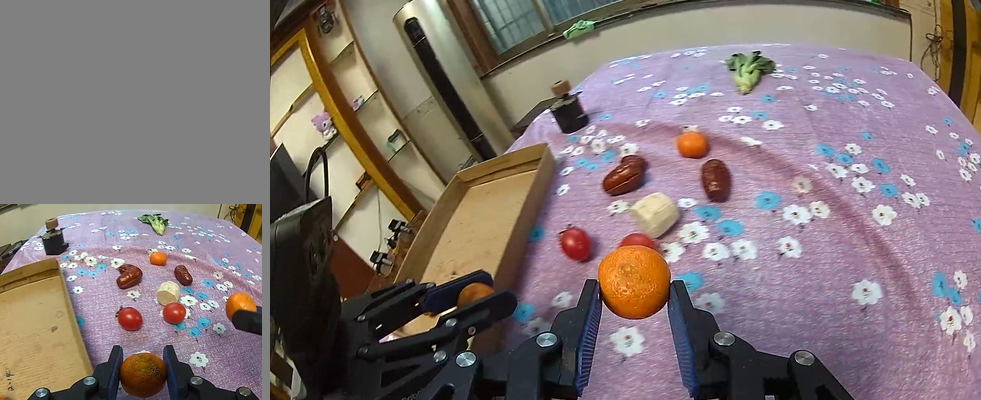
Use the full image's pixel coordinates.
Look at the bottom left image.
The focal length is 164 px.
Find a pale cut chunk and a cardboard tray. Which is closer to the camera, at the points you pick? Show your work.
Pale cut chunk: pixel (167, 293), depth ≈ 23.7 cm
Cardboard tray: pixel (18, 325), depth ≈ 19.8 cm
Comparison: 19.8 < 23.7
Answer: cardboard tray
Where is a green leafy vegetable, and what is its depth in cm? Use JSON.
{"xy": [155, 223], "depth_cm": 48.4}
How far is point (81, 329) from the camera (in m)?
0.215
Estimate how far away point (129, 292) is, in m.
0.270
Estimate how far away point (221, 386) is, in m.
0.166
